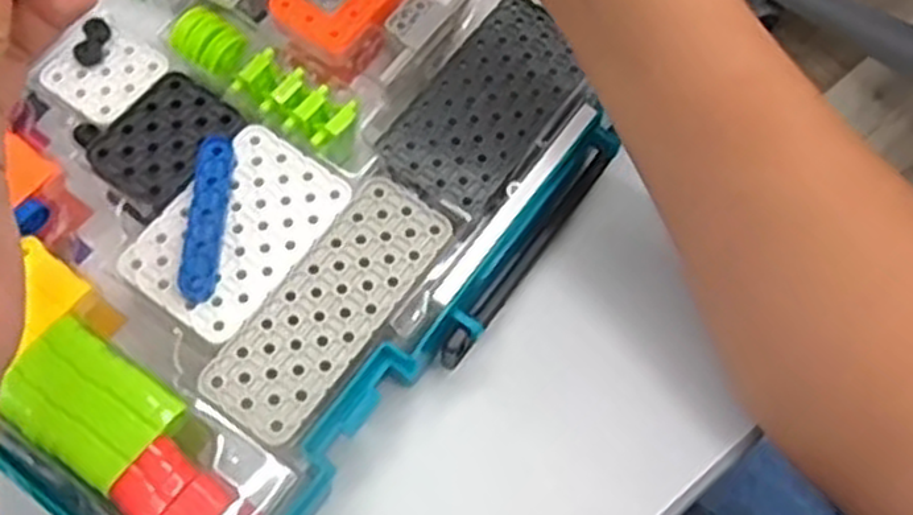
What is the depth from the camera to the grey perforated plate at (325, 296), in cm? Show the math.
Edges: (415, 194), (234, 420)
Physical size across the line of sight ≈ 10.1 cm
Size in pixels = sqrt((415 - 234)^2 + (420 - 194)^2) = 290 px
Focal length ≈ 910 px
Depth = focal length * physical size / size in pixels = 910 * 10.1 / 290 = 31.7 cm
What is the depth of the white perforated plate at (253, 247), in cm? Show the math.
Edges: (302, 152), (164, 310)
Physical size across the line of sight ≈ 7.5 cm
Size in pixels = sqrt((302 - 164)^2 + (310 - 152)^2) = 210 px
Depth = focal length * physical size / size in pixels = 910 * 7.5 / 210 = 32.5 cm
